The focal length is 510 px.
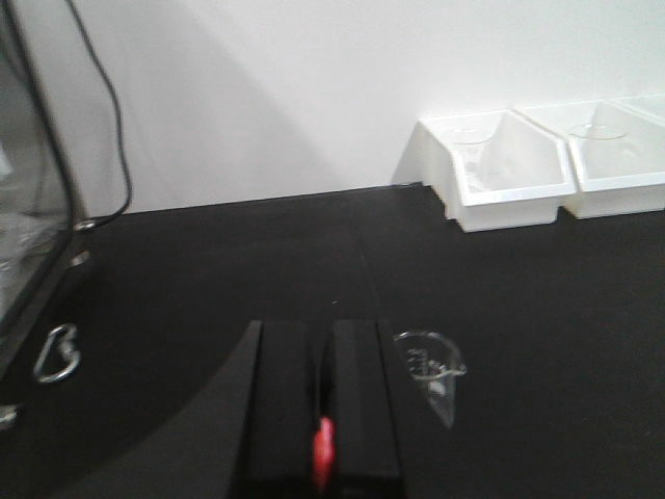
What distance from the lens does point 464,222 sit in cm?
72.4

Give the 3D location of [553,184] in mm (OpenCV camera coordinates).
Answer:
(323, -58, 712)

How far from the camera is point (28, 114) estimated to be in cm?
64.4

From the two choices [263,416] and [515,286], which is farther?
[515,286]

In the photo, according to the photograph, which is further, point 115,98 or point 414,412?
point 115,98

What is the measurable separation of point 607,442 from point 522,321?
0.157m

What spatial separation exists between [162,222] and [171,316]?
10.96 inches

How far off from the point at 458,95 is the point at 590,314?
444mm

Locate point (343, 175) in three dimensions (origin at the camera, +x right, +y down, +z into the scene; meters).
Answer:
(0.042, -0.090, 0.906)

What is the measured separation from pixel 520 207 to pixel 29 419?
0.630 metres

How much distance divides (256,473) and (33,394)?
0.531 meters

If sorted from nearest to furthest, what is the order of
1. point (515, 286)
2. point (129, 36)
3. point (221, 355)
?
1. point (221, 355)
2. point (515, 286)
3. point (129, 36)

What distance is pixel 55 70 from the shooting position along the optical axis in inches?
31.13

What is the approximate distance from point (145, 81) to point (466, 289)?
574mm

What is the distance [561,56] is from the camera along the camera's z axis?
0.847m

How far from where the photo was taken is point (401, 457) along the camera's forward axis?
0.238 feet

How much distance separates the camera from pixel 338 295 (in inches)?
24.43

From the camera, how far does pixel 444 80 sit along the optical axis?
2.779 ft

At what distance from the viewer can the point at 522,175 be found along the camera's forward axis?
0.792 meters

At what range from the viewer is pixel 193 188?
893 mm

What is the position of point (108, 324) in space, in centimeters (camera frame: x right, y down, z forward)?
(-24.8, 11.6, 60.7)

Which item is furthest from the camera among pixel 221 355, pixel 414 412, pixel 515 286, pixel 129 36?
pixel 129 36

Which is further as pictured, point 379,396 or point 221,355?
point 221,355
